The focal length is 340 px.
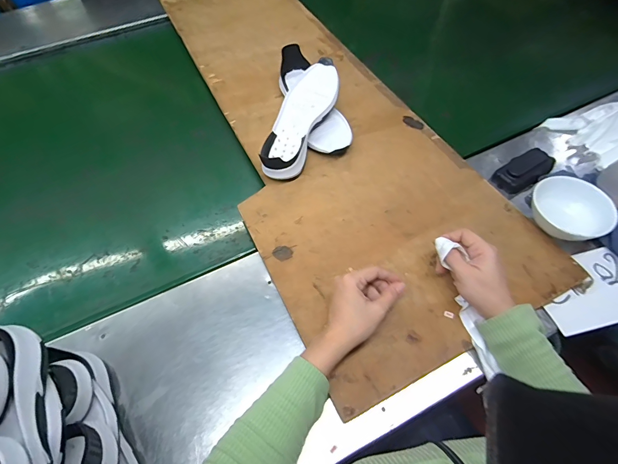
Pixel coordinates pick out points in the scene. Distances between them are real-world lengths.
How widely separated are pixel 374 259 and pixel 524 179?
0.29 meters

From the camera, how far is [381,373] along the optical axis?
1.349ft

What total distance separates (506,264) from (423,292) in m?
0.13

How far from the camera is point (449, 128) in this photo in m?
1.64

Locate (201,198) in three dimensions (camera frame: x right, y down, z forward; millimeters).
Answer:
(-198, -61, 622)

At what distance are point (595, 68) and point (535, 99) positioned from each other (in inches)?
9.03

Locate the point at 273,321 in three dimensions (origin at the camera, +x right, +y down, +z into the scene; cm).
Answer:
(-4.9, 12.6, 47.2)

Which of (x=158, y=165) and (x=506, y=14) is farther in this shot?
(x=506, y=14)

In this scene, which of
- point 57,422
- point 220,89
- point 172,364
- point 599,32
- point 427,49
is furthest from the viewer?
point 427,49

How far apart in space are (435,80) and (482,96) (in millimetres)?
223

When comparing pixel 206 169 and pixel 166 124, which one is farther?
pixel 166 124

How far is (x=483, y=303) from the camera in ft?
1.34

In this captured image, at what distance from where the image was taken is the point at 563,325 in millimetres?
440

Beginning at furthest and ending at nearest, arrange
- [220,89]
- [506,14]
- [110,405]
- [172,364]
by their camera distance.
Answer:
[506,14]
[220,89]
[172,364]
[110,405]

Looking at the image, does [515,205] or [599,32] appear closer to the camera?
[515,205]

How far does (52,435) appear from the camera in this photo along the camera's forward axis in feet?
0.97

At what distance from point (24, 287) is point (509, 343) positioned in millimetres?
701

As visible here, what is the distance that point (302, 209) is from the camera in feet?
1.83

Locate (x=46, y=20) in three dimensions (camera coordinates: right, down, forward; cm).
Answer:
(-119.2, -95.7, 152.6)

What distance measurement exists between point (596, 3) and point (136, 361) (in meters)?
1.47

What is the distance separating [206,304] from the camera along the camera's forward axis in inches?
19.39

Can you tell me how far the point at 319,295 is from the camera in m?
0.47

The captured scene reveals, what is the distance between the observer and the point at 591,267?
19.27 inches
